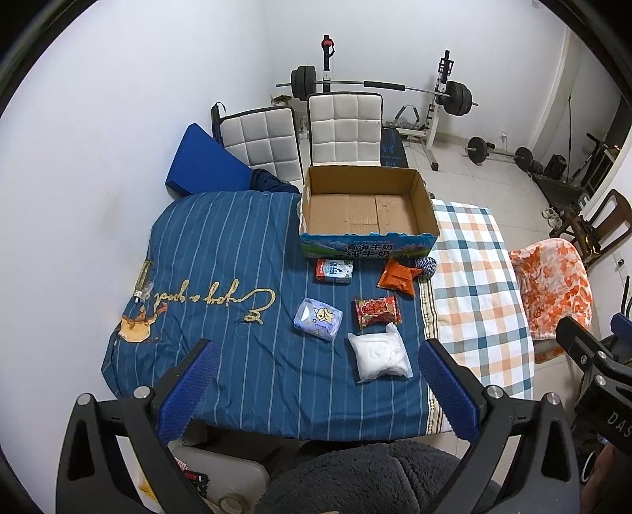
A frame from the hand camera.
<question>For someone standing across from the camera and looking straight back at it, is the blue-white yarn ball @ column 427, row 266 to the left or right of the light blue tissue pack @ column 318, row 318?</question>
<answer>left</answer>
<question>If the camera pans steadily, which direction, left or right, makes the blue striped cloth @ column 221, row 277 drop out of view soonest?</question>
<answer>right</answer>
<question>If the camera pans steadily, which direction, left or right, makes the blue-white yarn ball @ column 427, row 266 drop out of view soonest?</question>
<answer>left</answer>
